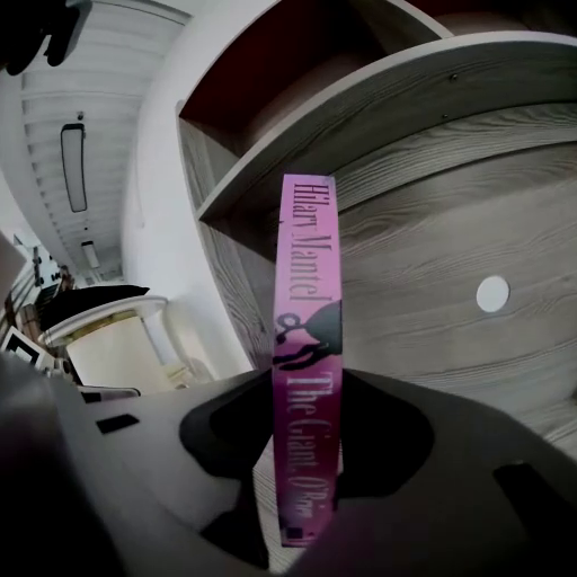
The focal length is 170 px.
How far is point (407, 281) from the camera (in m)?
0.212
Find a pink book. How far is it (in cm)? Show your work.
Pixel: (305, 337)
Edges: (273, 360), (342, 360)
Size in the image = 342 - 273 = 69 px
Physical size ≈ 3.3 cm
Depth = focal length · physical size / size in the image = 170 · 3.3 / 69 = 8.1 cm
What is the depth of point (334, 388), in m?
0.075
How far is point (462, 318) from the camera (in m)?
0.182
